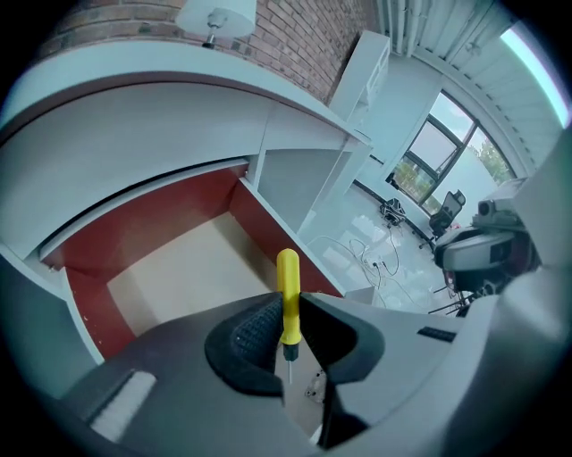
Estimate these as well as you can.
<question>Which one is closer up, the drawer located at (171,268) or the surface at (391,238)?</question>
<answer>drawer located at (171,268)</answer>
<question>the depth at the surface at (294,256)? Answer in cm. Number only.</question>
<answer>11.5</answer>
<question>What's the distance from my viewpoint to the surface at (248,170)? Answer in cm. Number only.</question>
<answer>21.1</answer>
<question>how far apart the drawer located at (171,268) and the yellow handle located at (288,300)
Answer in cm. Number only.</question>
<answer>20.6</answer>
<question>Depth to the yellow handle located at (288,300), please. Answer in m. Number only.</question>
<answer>0.107</answer>
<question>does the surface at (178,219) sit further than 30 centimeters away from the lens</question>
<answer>no</answer>
